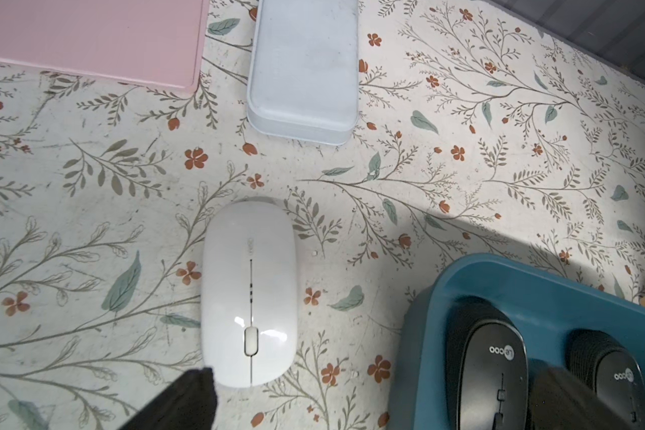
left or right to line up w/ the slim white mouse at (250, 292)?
left
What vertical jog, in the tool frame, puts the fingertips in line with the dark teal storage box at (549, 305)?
down: 111mm
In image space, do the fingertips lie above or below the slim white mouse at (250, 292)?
below
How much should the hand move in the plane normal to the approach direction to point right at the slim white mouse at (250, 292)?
left: 72mm, then down: 55mm
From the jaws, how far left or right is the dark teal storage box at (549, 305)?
right: 144mm
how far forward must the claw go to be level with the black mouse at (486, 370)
97mm
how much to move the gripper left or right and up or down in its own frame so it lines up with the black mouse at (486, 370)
right: 81mm, then down: 123mm
